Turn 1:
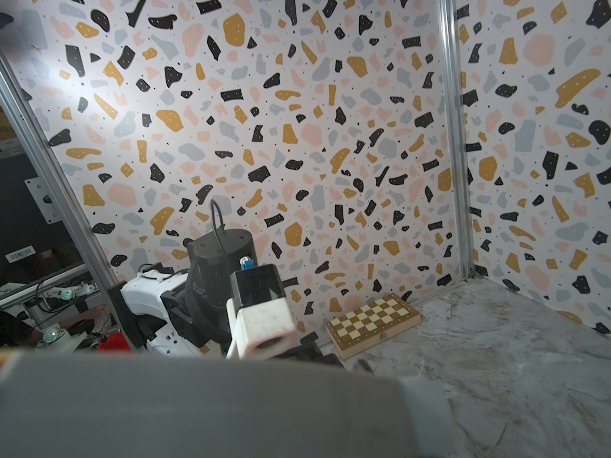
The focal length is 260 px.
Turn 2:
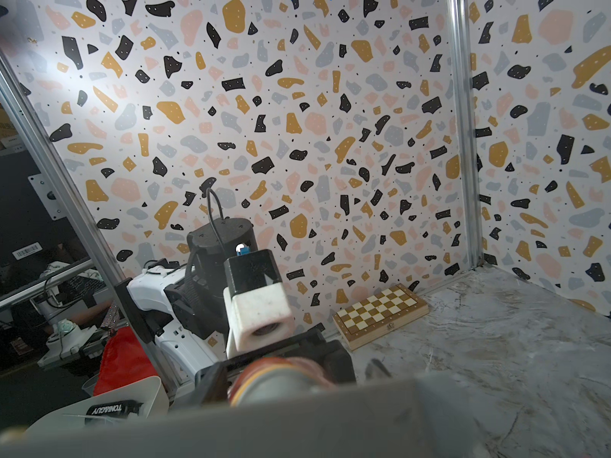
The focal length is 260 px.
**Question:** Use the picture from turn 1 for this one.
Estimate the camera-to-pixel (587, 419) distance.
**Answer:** Roughly 44 cm.

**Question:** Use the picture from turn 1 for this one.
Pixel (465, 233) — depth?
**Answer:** I'd say 85 cm.

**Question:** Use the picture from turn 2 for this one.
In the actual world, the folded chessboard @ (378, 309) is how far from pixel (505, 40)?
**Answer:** roughly 68 cm

